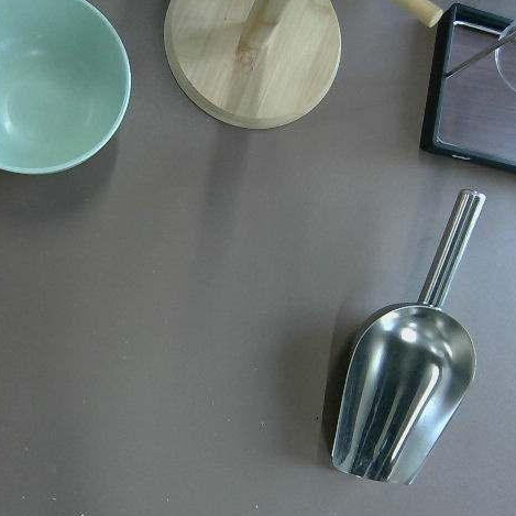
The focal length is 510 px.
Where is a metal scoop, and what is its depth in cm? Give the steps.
Pixel: (412, 362)
Endpoints: (368, 321), (473, 348)
Span in pixels = √((473 - 368)² + (348 - 321)²) = 108 px
Physical span ≈ 8.4 cm
Depth = focal length · physical span / span in pixels = 510 · 8.4 / 108 = 39.7 cm
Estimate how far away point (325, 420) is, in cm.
41.2
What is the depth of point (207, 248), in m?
0.411
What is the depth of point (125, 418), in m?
0.391
